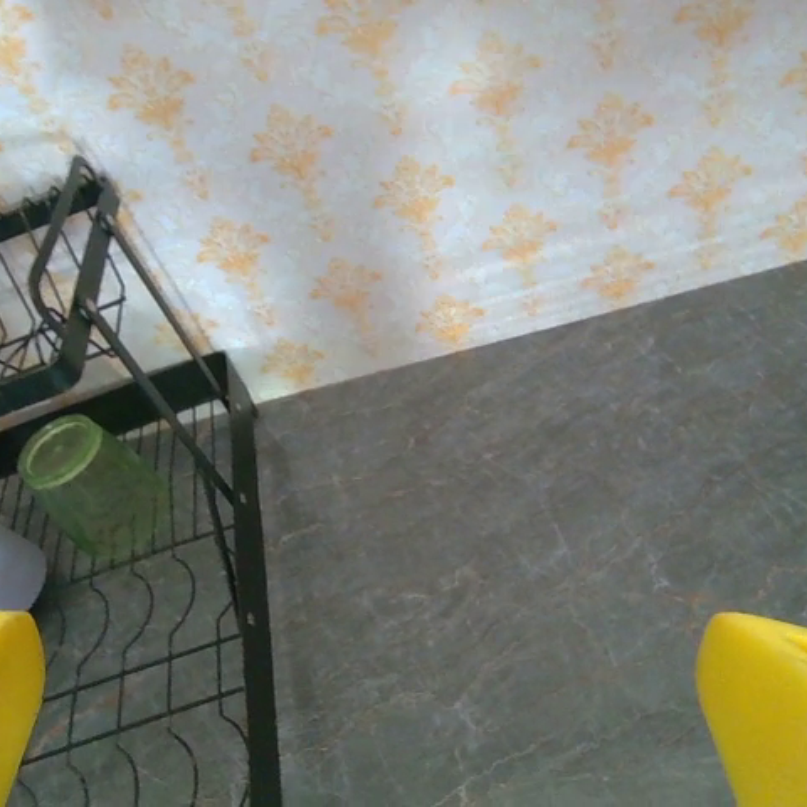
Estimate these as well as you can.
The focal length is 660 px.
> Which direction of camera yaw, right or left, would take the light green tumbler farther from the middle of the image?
right
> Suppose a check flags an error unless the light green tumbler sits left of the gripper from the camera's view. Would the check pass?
yes
